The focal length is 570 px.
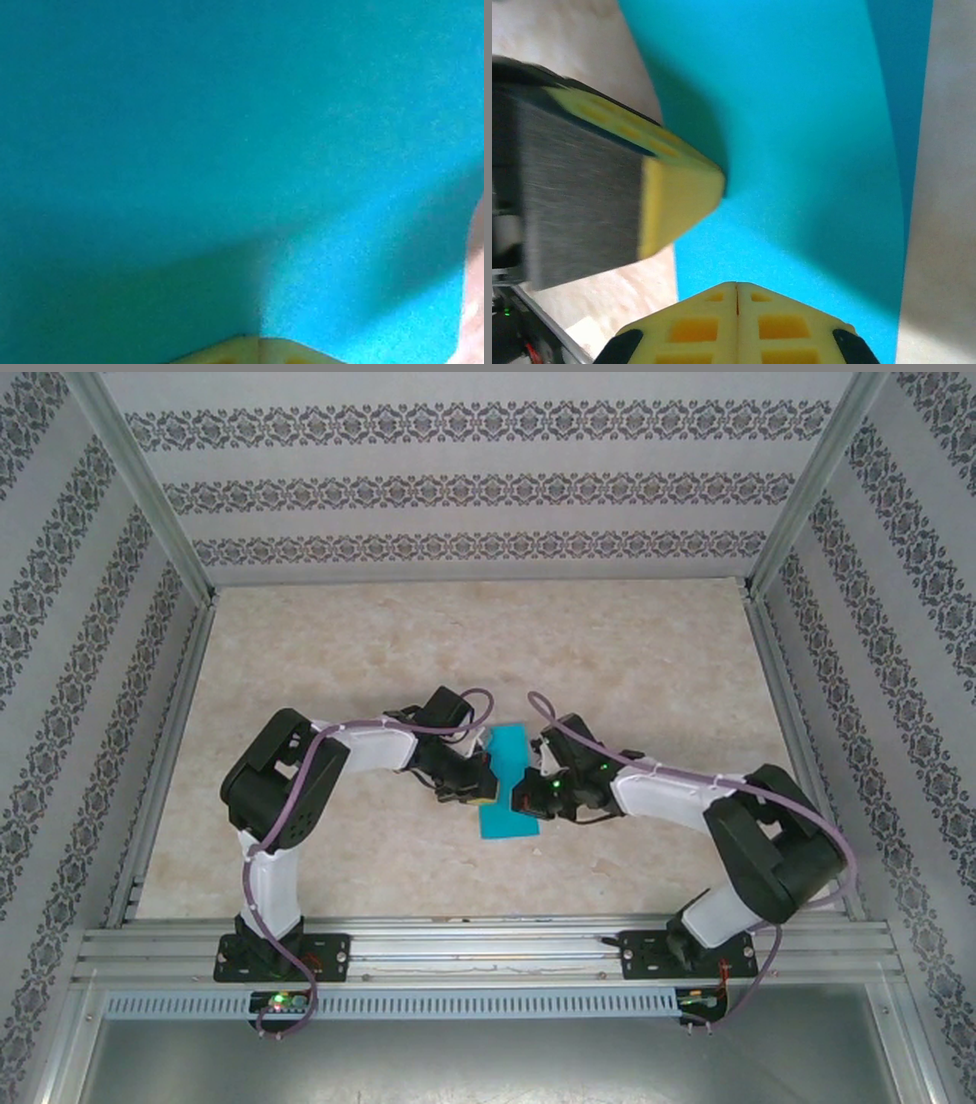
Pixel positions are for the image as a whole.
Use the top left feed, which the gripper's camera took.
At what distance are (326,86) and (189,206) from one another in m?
0.03

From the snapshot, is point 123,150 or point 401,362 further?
point 401,362

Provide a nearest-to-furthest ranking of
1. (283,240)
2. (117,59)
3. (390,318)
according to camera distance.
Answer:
(117,59)
(283,240)
(390,318)

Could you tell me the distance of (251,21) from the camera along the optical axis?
67 millimetres

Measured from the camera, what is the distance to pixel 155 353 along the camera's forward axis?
79 mm

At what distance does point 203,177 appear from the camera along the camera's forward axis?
0.07 metres

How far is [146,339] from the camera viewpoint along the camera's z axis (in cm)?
7.7

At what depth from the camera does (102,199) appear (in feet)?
0.21

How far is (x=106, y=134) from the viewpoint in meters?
0.06

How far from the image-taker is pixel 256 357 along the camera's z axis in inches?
3.28

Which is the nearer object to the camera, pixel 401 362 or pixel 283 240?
pixel 283 240

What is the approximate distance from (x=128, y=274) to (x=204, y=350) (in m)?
0.02

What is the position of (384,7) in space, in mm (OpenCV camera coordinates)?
(21, -26, 83)

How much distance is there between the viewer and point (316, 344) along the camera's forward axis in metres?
0.11

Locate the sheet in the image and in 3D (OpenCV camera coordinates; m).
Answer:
(233, 67), at (-0.001, -0.014, 0.068)

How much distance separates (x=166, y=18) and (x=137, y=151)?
1.5 cm

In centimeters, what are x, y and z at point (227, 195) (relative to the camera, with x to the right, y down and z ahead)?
(-0.2, 0.2, 7.7)

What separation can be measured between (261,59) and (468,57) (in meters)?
0.05
